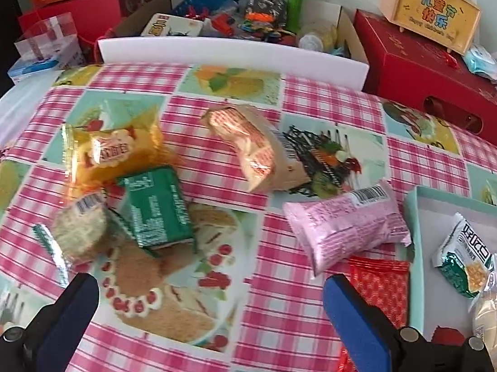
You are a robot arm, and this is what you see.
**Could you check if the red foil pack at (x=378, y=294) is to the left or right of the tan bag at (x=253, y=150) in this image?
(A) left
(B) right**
B

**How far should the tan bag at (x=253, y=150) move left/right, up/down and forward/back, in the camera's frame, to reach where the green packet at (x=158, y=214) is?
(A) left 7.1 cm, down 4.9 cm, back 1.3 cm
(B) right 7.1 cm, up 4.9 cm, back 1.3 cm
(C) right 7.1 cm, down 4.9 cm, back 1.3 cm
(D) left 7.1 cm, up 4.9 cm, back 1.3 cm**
A

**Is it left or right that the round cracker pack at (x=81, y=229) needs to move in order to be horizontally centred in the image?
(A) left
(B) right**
B

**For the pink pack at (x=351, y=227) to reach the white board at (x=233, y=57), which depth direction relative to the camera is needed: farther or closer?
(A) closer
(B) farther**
B

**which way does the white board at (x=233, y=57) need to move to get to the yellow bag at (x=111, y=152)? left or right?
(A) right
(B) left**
B

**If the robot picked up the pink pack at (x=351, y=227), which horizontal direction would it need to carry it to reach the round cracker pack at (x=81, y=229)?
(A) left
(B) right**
A

